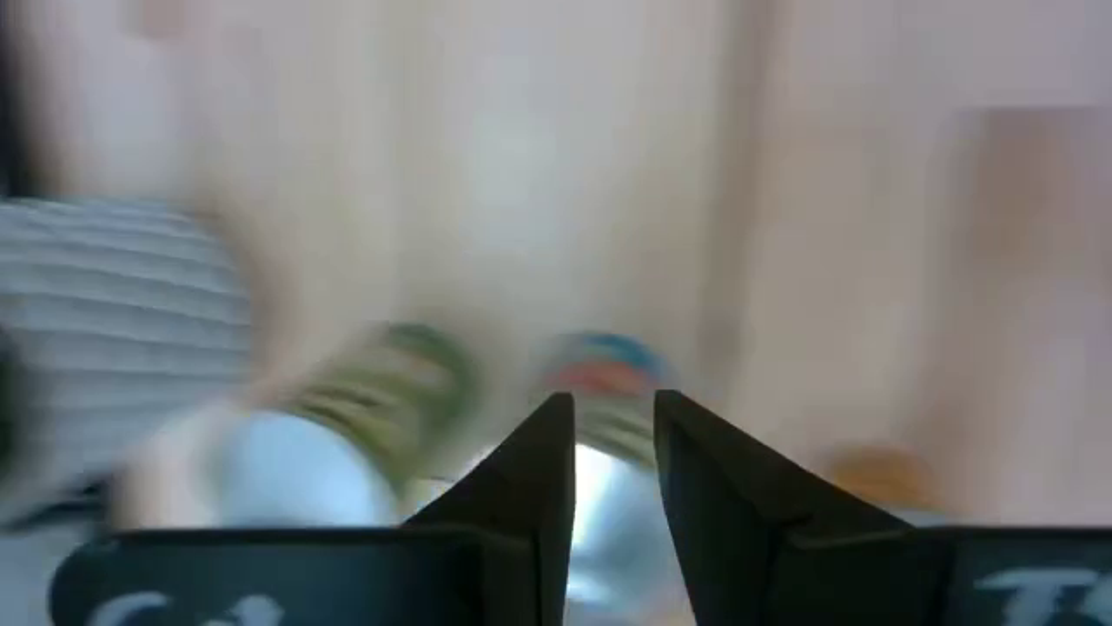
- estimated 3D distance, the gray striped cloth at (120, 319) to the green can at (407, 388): 14 centimetres
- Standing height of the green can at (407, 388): 13 centimetres
